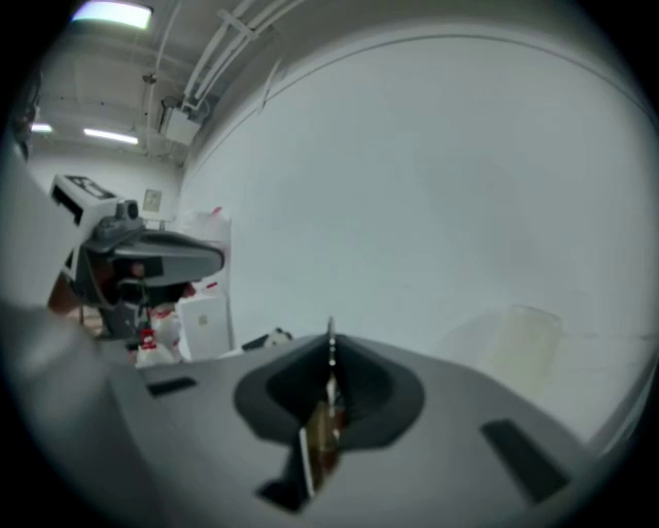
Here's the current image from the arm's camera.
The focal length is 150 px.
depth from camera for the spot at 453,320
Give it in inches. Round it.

Its depth is about 11in.

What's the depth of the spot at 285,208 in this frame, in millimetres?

It's about 578mm away.

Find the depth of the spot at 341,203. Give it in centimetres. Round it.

The camera is 45cm from the spot at 341,203.

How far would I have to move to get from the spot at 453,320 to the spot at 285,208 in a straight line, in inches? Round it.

They're about 25in apart.

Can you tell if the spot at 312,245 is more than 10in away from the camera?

yes

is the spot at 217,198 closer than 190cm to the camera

yes

